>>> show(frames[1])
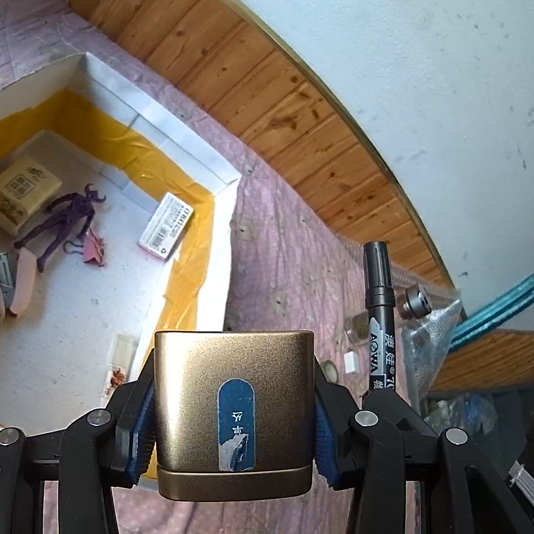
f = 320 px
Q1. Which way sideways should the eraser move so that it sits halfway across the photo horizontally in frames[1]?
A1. Right.

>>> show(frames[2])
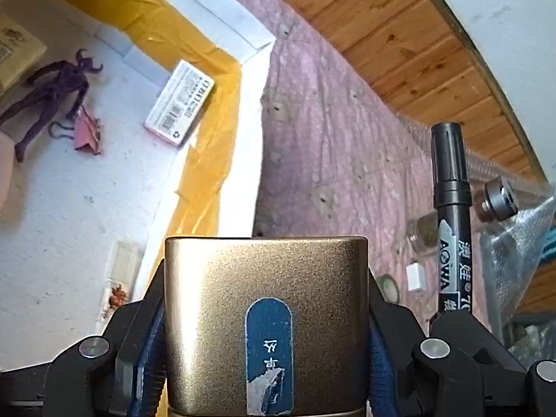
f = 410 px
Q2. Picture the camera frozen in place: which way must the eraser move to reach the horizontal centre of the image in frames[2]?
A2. Right.

